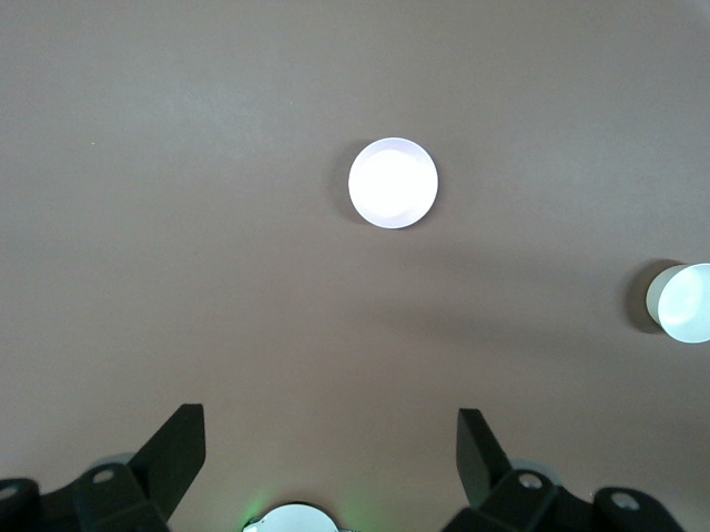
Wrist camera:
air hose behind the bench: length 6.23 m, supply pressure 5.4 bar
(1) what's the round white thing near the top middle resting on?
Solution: It's resting on a plain brownish-grey surface.
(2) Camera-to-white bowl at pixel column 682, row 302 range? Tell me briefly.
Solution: Depth: 629 mm.
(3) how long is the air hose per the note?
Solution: 6.23 m
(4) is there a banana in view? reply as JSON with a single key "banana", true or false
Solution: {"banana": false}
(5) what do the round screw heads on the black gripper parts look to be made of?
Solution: metal
